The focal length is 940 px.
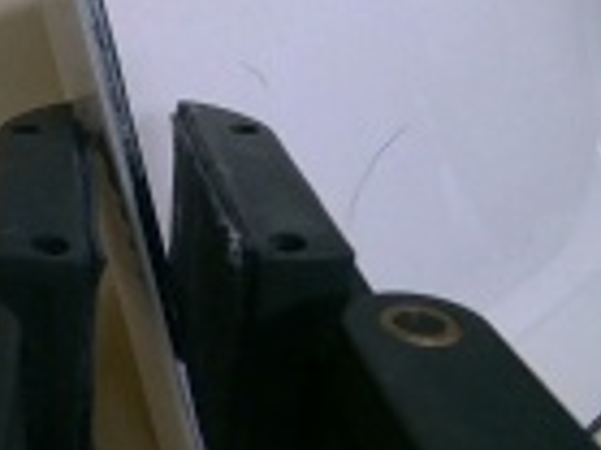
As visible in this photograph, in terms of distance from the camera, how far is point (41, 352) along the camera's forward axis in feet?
0.25

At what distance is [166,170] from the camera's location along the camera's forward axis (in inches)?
4.42

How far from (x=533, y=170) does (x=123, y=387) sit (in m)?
0.08

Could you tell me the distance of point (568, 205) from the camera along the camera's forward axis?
0.588 feet

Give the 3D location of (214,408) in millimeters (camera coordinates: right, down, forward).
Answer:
(-8, 17, 86)

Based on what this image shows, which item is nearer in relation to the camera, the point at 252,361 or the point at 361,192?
the point at 252,361

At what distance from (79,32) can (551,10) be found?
105 millimetres

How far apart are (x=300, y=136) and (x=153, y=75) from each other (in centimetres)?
2.7

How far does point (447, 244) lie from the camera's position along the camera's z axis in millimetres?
158

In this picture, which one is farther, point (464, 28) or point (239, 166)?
point (464, 28)

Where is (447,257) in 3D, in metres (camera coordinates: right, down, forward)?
(0.022, 0.005, 0.159)

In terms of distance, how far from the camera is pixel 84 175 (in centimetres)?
9.2

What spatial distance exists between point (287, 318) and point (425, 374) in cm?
1.3

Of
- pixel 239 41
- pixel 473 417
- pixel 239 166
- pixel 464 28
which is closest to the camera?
pixel 473 417

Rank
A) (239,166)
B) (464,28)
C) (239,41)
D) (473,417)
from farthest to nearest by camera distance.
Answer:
(464,28) > (239,41) > (239,166) > (473,417)

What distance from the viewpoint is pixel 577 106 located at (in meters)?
0.18

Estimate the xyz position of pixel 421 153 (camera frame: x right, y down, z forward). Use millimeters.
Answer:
(17, -11, 152)

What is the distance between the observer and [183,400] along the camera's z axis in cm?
9.5

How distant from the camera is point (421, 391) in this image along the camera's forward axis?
6.9 cm

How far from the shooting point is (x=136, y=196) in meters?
0.10

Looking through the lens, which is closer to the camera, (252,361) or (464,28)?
(252,361)

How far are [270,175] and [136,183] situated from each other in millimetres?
14
